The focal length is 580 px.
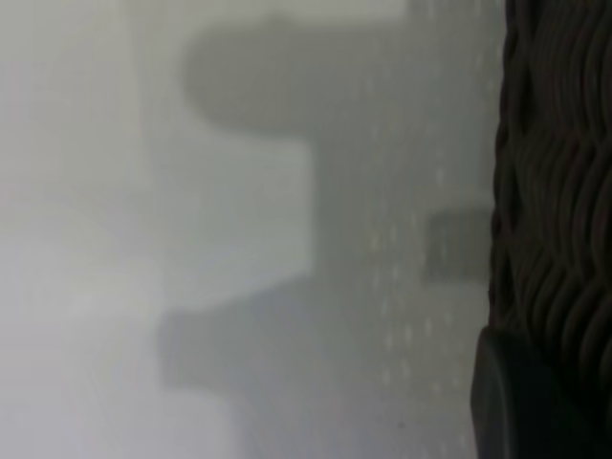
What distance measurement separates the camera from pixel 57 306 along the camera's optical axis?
0.615 ft

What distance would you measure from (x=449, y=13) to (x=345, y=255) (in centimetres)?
7.8

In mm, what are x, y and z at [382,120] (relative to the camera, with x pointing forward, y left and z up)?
(176, -21, 35)

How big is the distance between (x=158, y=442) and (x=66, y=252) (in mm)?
69

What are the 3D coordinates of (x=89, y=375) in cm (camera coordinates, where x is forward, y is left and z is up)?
(19.1, 7.2, -4.5)

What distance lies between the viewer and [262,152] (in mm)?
178

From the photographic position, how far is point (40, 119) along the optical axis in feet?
0.581

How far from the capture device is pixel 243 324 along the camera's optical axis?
0.188 meters

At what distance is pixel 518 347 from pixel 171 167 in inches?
4.47

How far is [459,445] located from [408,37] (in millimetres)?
130

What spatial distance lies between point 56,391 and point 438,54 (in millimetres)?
160

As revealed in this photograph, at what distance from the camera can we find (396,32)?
0.566ft

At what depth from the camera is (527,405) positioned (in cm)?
9.5

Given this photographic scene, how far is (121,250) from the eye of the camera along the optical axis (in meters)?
0.184

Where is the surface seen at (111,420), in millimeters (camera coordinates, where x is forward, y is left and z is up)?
(194, 66, -60)

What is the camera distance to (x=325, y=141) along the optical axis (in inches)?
6.98

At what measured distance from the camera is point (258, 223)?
182 mm

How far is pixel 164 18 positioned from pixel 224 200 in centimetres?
5.5
